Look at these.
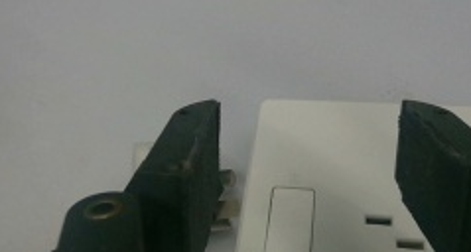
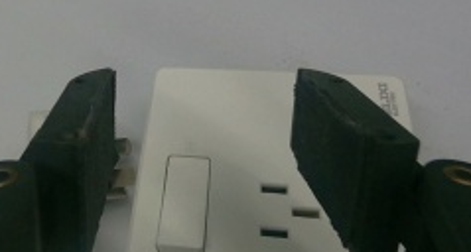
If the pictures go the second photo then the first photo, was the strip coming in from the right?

no

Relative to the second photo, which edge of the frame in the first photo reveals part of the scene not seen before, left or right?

left

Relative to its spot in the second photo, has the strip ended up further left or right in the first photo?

right

